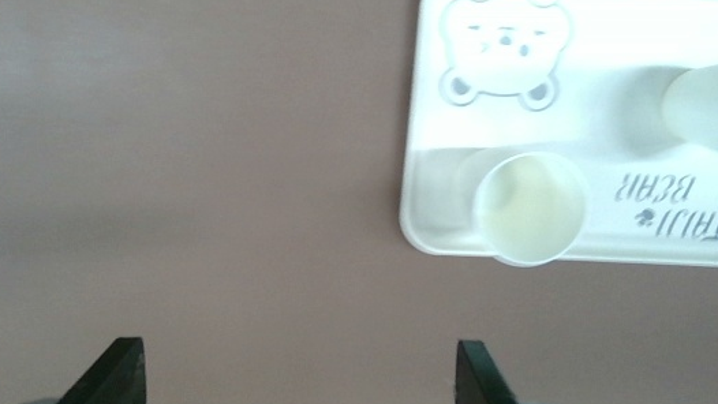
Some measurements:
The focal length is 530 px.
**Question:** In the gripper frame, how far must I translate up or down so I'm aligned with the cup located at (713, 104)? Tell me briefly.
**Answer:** Estimate: 8.9 cm up.

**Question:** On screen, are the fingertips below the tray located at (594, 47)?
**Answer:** Yes.

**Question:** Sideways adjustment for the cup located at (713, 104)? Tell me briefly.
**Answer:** Should be 27.1 cm right.

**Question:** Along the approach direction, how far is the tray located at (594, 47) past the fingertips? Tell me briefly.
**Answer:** 25.7 cm from the fingertips.

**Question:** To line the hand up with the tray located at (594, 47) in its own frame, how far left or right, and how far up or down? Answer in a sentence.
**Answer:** The gripper should go 21.2 cm right and 13.4 cm up.

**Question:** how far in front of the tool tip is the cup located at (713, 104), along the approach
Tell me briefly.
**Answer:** Approx. 20.5 cm.

